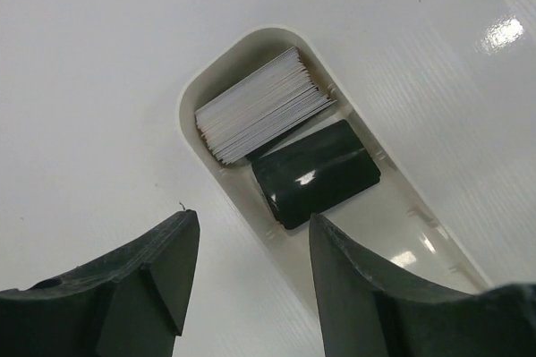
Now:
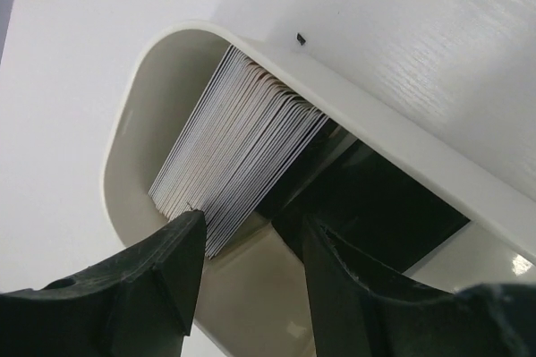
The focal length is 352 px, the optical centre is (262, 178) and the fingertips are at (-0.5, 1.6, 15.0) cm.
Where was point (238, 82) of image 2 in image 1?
[288, 68]
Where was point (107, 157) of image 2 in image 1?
[193, 80]
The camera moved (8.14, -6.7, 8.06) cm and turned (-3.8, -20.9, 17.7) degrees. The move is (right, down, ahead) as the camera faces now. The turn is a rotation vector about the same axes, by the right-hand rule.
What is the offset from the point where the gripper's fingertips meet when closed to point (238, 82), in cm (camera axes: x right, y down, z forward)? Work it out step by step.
Same point in image 1: (288, 68)
Lens distortion: small
With the camera's turn undone = (288, 68) rotated by (3.8, 20.9, -17.7) degrees = (383, 8)
Shift in x = 383 − 238 = 145 px
Pixels from centre = 383 − 262 = 121 px
Depth = (focal length × move right − pixels from centre × move ahead) ÷ shift = (352 × 8.14 − 121 × 8.06) ÷ 145 = (2865.28 − 975.26) ÷ 145 = 1890.02 ÷ 145 = 13.0 cm
Right of the camera = (x − centre x) × depth ÷ focal length = (238 − 262) × 13.0 ÷ 352 = -0.9 cm
Down from the camera = (y − centre y) × depth ÷ focal length = (82 − 178) × 13.0 ÷ 352 = -3.5 cm
Offset = (right, down, depth) − fingertips = (-0.9, -3.5, 13.0) − (-0.5, 1.6, 15.0) = (-0.4, -5.1, -2.0) cm
Between the fingers? no
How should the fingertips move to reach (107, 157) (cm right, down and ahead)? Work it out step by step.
Same point in image 1: (193, 80)
Lens distortion: small
With the camera's turn undone = (193, 80) rotated by (3.8, 20.9, -17.7) degrees = (290, 63)
Shift in x = 290 − 107 = 183 px
Pixels from centre = 290 − 262 = 28 px
Depth = (focal length × move right − pixels from centre × move ahead) ÷ shift = (352 × 8.14 − 28 × 8.06) ÷ 183 = (2865.28 − 225.68) ÷ 183 = 2639.6 ÷ 183 = 14.4 cm
Right of the camera = (x − centre x) × depth ÷ focal length = (107 − 262) × 14.4 ÷ 352 = -6.3 cm
Down from the camera = (y − centre y) × depth ÷ focal length = (157 − 178) × 14.4 ÷ 352 = -0.9 cm
Offset = (right, down, depth) − fingertips = (-6.3, -0.9, 14.4) − (-0.5, 1.6, 15.0) = (-5.8, -2.5, -0.6) cm
Between the fingers? no
